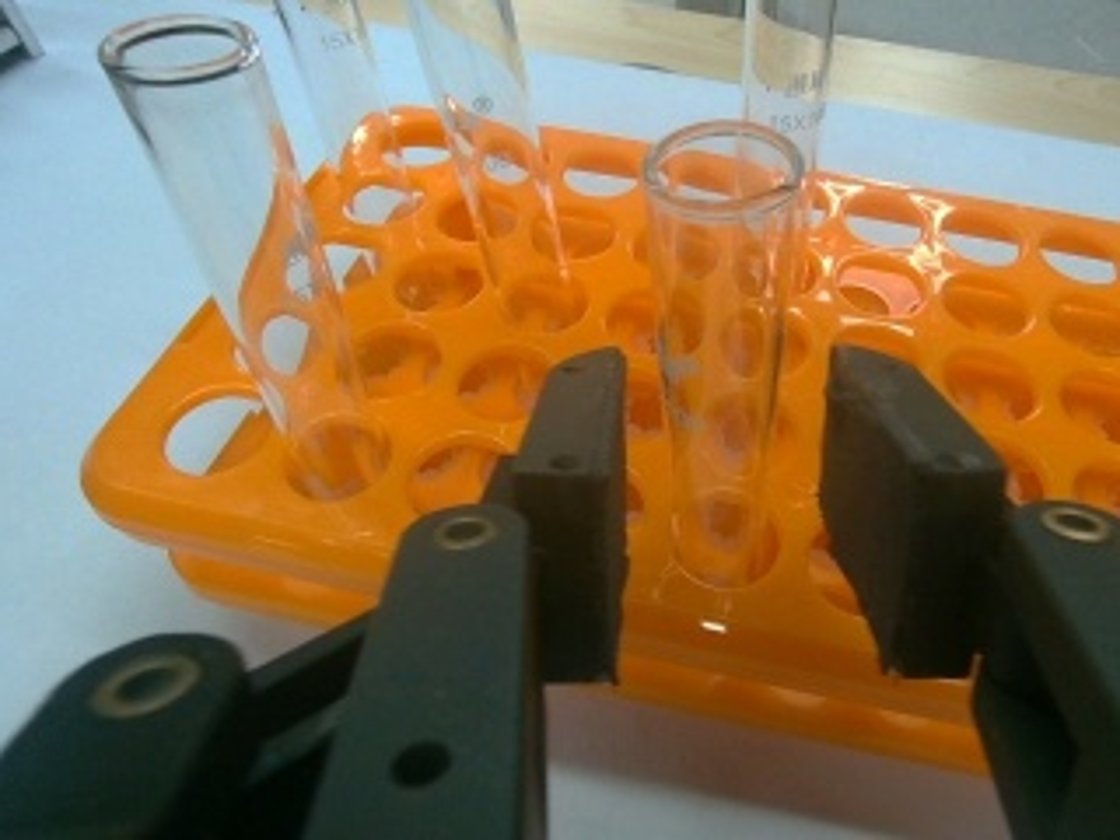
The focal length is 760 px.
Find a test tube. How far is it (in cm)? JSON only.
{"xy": [183, 68], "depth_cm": 8.0}
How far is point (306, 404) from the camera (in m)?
0.11
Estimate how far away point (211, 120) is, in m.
0.08
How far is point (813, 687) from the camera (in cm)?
11.8
